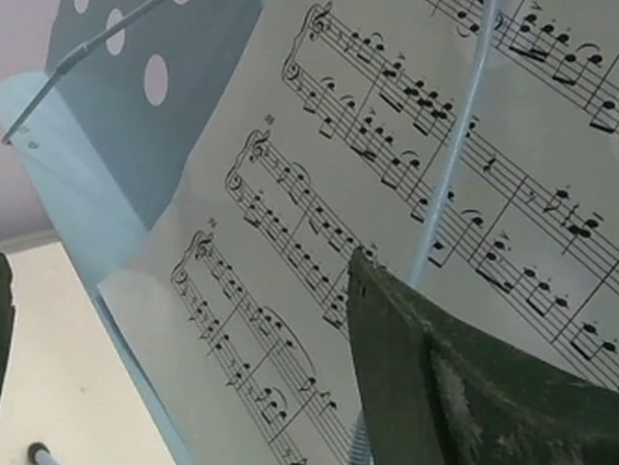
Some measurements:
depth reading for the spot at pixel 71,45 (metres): 0.341
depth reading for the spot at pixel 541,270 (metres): 0.157
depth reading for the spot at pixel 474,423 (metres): 0.086
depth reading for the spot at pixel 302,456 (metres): 0.203
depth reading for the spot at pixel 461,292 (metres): 0.172
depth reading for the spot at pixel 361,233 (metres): 0.194
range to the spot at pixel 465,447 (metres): 0.089
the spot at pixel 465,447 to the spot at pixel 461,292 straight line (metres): 0.085
